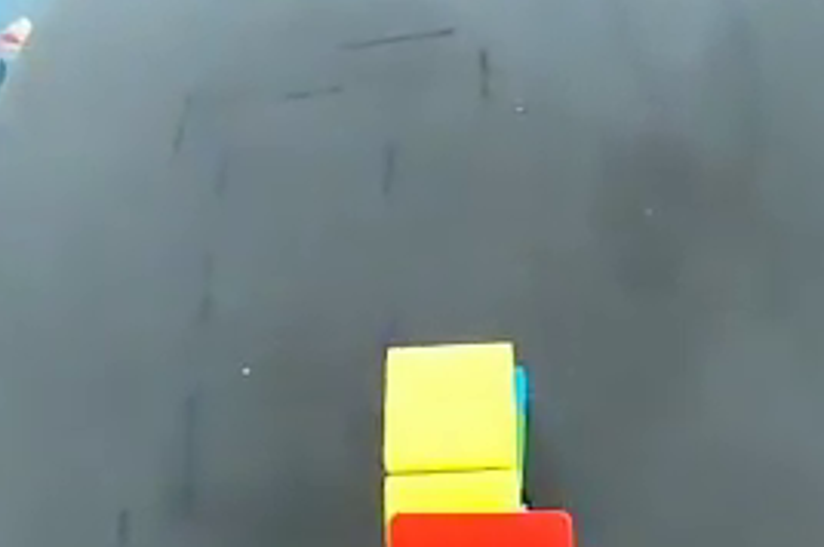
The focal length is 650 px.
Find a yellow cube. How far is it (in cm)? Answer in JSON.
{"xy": [453, 391], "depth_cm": 15.1}
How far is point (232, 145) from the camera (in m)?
0.299
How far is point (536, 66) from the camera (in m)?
0.304
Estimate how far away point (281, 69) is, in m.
0.317
